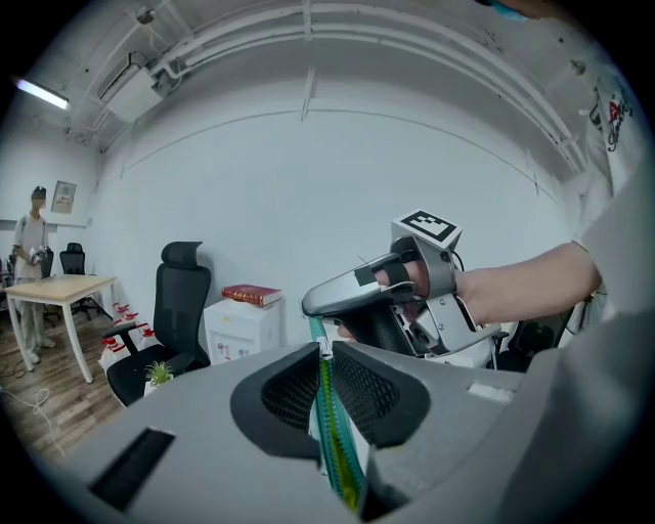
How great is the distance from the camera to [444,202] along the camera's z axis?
0.849 metres

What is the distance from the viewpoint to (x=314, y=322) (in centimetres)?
15.1

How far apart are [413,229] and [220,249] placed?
1.104m

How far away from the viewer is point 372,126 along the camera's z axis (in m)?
0.847

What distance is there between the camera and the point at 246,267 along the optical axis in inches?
35.57

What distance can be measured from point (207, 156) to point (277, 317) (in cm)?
134.4

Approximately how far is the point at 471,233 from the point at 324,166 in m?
1.093

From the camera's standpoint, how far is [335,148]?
0.860 metres

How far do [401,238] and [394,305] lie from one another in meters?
0.076

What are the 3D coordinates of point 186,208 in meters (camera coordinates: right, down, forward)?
(-1.082, -0.426, 0.912)

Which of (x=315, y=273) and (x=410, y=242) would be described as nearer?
(x=410, y=242)

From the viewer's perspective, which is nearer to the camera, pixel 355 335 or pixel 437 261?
pixel 437 261

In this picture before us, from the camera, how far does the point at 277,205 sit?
88.3 cm

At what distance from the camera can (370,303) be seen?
14.9 centimetres

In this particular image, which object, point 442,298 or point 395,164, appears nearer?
point 442,298

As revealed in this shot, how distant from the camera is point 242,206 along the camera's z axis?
89.3cm

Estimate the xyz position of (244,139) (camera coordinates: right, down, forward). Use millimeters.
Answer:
(-614, -913, 879)
